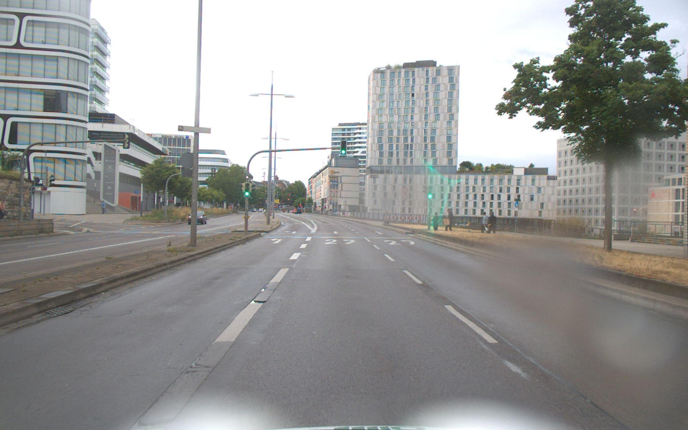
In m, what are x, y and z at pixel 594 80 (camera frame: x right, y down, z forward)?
(8.29, -4.23, 19.61)

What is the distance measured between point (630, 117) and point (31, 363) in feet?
62.0

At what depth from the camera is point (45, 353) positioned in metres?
6.49

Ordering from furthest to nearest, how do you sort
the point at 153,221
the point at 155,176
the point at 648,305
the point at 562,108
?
the point at 155,176 → the point at 153,221 → the point at 562,108 → the point at 648,305

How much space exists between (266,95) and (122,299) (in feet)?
160

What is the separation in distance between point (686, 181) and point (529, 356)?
72.7 ft

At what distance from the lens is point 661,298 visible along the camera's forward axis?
9.43 meters

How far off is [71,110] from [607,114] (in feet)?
198

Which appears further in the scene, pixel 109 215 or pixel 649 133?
pixel 109 215

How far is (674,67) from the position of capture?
2047cm

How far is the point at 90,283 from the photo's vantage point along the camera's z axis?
36.7 ft

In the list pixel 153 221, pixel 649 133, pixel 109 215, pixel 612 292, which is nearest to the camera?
pixel 612 292

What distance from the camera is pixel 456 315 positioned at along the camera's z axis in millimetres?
8936

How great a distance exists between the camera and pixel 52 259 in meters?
18.7

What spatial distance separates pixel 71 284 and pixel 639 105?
1755 centimetres

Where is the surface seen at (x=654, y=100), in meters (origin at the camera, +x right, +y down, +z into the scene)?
(9.89, -3.43, 18.74)

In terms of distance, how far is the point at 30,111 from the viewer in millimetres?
63214

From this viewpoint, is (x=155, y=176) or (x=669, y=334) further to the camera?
(x=155, y=176)

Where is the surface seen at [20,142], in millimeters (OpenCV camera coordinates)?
(-35883, -7125, 63083)

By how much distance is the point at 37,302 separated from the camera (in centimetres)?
896

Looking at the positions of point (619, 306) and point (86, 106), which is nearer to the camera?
point (619, 306)

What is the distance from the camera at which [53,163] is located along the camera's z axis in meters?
63.6

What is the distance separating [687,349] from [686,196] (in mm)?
20706
